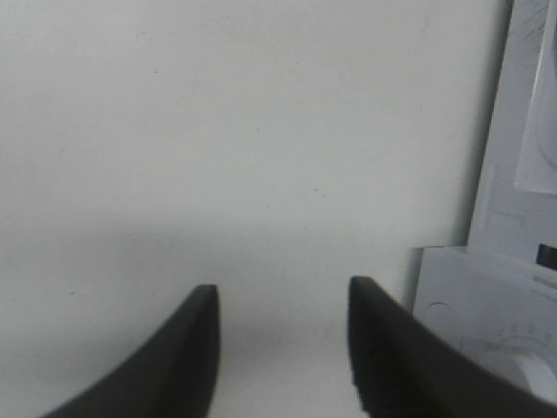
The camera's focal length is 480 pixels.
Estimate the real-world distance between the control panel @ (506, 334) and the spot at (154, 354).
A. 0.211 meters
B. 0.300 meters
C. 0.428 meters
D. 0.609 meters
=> A. 0.211 meters
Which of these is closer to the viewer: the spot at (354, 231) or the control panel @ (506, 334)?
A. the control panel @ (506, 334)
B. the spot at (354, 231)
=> A. the control panel @ (506, 334)
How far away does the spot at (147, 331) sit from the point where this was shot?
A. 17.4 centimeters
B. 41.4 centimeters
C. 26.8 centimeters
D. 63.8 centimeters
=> C. 26.8 centimeters
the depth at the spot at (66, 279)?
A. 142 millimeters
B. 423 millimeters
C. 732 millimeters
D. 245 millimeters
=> D. 245 millimeters
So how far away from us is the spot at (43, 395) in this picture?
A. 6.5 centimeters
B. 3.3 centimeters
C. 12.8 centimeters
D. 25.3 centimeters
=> D. 25.3 centimeters
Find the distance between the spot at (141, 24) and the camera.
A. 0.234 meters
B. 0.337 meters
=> A. 0.234 meters
